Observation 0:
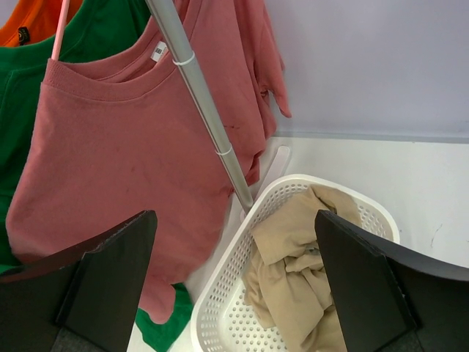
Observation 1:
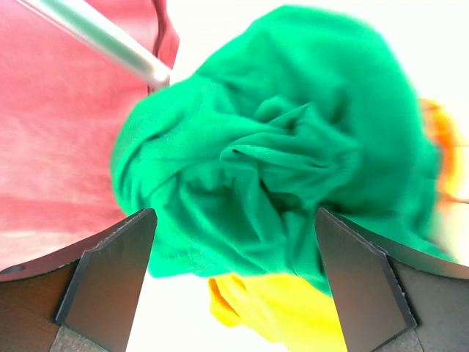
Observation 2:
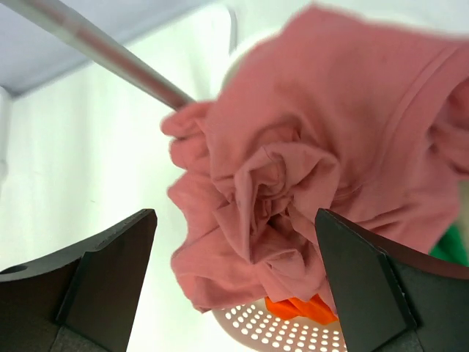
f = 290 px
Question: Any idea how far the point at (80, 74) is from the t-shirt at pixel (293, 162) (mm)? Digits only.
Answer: 548

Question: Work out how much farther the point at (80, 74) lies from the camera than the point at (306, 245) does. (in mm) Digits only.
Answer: 329

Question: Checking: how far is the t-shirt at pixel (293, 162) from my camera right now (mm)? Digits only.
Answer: 193

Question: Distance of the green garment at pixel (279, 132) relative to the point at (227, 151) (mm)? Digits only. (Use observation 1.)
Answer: 30

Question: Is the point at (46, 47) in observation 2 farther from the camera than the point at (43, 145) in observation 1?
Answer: yep

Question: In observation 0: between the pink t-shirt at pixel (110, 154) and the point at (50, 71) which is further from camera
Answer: pink t-shirt at pixel (110, 154)

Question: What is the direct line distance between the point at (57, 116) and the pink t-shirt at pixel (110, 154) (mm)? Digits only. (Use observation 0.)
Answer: 68

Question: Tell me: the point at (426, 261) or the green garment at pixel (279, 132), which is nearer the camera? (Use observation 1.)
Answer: point at (426, 261)

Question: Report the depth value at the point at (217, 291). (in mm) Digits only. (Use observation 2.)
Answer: 303

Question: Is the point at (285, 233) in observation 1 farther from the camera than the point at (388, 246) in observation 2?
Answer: yep

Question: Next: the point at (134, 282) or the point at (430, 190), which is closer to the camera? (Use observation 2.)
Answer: point at (134, 282)

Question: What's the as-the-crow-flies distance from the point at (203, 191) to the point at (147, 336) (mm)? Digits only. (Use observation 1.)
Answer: 252

